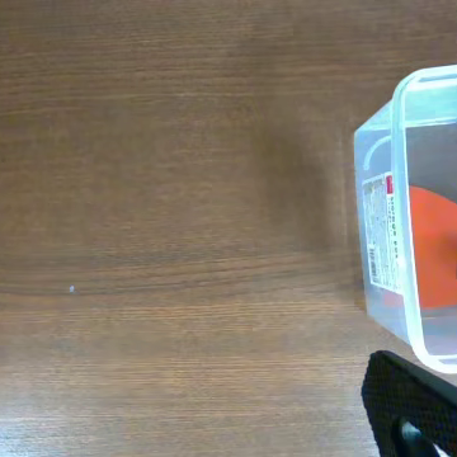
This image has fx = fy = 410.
> Give me the fingertip distance to the container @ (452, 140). [cm]
35.7
